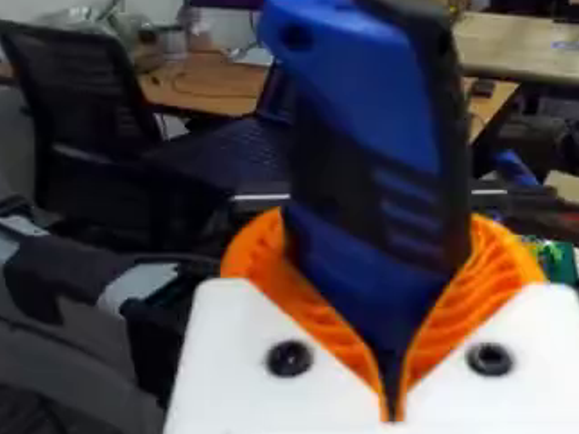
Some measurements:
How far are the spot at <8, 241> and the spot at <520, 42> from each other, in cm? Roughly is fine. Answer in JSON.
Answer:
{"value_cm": 245}
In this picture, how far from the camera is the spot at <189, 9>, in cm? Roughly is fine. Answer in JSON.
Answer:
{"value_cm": 212}
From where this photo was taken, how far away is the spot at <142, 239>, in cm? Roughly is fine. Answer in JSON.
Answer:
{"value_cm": 183}
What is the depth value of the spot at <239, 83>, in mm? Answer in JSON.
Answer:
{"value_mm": 1881}
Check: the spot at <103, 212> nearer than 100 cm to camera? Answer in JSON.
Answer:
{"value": false}
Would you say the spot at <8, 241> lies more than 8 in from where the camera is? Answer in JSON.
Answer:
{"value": true}
